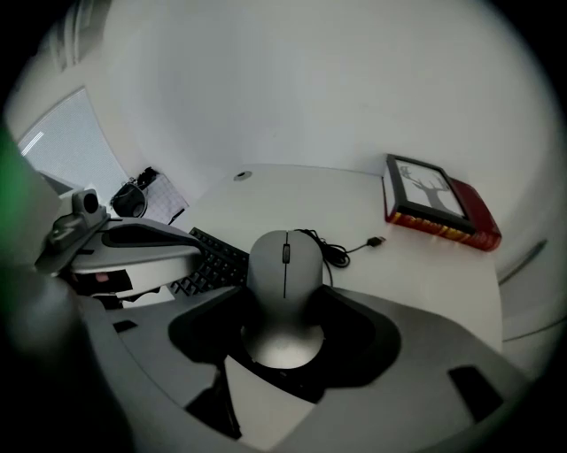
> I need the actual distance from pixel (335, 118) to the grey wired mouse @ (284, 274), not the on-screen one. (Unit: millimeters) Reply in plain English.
The grey wired mouse @ (284, 274) lies at a distance from pixel (335, 118) of about 351 mm.
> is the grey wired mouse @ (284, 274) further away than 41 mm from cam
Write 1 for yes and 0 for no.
1
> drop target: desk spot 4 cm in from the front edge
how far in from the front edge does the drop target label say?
4 cm
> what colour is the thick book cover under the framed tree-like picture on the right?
It's dark red.
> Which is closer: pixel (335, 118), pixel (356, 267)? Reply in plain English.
Looking at pixel (335, 118) and pixel (356, 267), the camera sits closer to pixel (356, 267).
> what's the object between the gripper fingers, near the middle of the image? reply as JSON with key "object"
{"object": "computer mouse"}
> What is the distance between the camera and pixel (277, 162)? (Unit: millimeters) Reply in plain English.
The range from the camera to pixel (277, 162) is 434 mm.
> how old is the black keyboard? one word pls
Unknown
